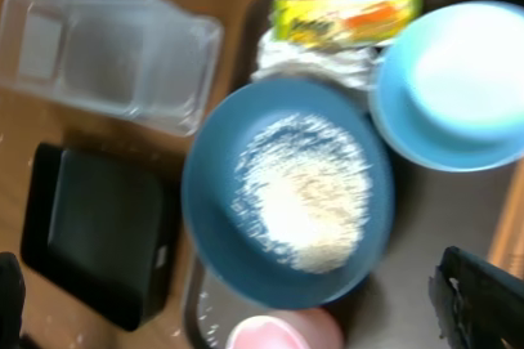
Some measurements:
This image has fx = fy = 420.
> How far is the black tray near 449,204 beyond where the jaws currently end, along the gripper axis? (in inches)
Along the gripper's pointing direction, the black tray near 449,204 lies ahead of the fingertips by 8.2 in.
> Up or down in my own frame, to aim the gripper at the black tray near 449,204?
To aim directly at the black tray near 449,204, the end effector must shift, in its own frame, down.
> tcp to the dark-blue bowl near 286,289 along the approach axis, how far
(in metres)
Looking down the gripper's axis, the fingertips are behind the dark-blue bowl near 286,289 by 0.215 m.
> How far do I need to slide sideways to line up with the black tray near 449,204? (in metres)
The TCP must translate sideways to align with the black tray near 449,204, by 0.181 m right.
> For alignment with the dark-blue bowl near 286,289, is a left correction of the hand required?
no
